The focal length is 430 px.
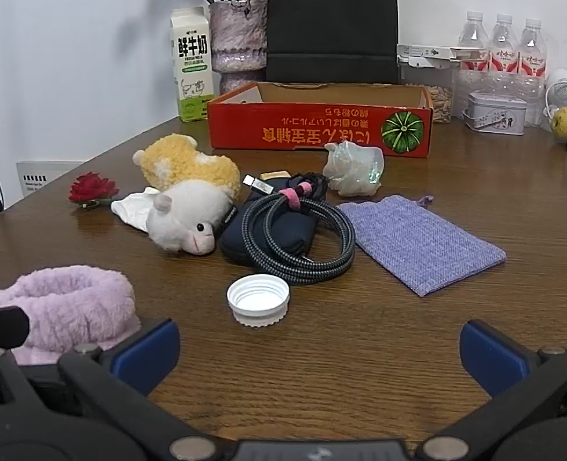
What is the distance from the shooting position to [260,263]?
1.031 feet

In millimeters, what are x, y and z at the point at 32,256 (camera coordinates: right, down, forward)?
(-251, 27, 377)

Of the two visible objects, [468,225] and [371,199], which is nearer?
[468,225]

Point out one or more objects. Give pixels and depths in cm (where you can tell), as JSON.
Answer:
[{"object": "plush toy", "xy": [185, 197], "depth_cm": 35.5}, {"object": "red box", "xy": [321, 122], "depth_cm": 58.9}, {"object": "bottle cap", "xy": [258, 300], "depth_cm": 27.8}, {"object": "pouch", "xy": [422, 243], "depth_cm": 35.2}, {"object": "headband", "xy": [72, 304], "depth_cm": 21.9}, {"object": "cable", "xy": [300, 235]}]

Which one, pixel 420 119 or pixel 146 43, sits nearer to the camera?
pixel 420 119

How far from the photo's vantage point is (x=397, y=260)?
331 millimetres

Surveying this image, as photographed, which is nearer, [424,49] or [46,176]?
[424,49]

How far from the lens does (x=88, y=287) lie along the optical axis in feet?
0.77

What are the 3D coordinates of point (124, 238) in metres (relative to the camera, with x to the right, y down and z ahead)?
(-0.155, 0.008, 0.401)

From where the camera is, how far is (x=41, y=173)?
126.8 cm

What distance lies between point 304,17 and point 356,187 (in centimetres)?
47.9

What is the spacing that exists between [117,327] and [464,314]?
223 millimetres

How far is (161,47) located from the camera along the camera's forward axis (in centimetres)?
97.9

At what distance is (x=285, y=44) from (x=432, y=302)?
652 millimetres

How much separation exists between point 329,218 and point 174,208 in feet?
0.42

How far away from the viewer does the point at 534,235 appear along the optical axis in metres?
0.36

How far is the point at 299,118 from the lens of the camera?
0.59m

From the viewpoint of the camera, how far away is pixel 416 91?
2.428 ft
